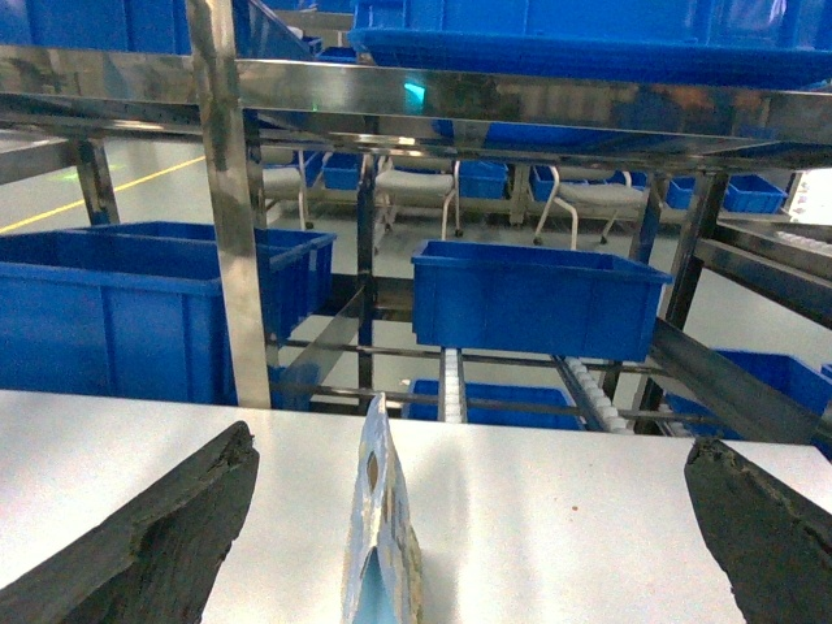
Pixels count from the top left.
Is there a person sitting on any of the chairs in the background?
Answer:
No, the chairs in the background are empty.
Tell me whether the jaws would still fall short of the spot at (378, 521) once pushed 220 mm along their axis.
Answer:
nope
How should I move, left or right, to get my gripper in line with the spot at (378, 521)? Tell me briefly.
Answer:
left
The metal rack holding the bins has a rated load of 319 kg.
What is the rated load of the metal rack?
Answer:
319 kg
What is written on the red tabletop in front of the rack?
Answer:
The tabletop is white, not red, and no writing can be seen on it.
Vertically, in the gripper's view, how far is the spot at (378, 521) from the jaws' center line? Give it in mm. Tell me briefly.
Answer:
Target offset 149 mm down.
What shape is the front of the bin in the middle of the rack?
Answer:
Roughly rectangular
